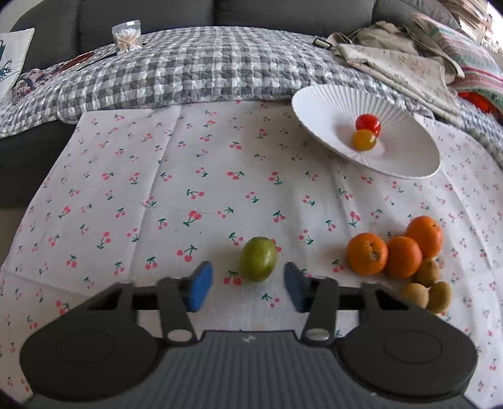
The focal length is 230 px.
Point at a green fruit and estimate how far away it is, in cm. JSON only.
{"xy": [258, 258], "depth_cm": 16.2}
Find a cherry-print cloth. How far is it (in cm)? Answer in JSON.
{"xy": [176, 176], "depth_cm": 23.8}
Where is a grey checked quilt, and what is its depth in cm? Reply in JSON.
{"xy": [194, 69], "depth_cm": 31.5}
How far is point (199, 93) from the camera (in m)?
0.319
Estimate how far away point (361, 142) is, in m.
0.257
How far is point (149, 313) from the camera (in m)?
0.150
